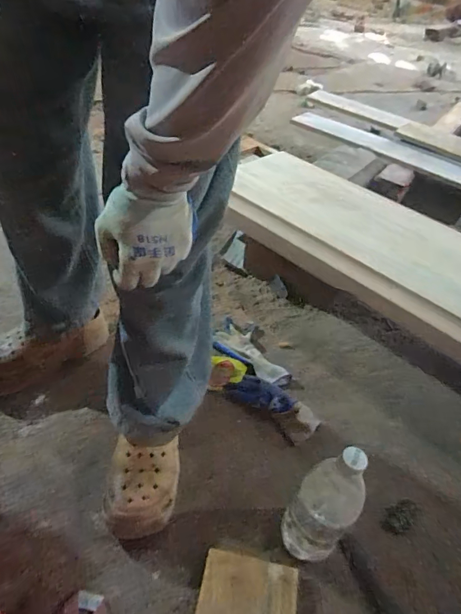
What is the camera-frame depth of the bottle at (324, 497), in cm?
57.7
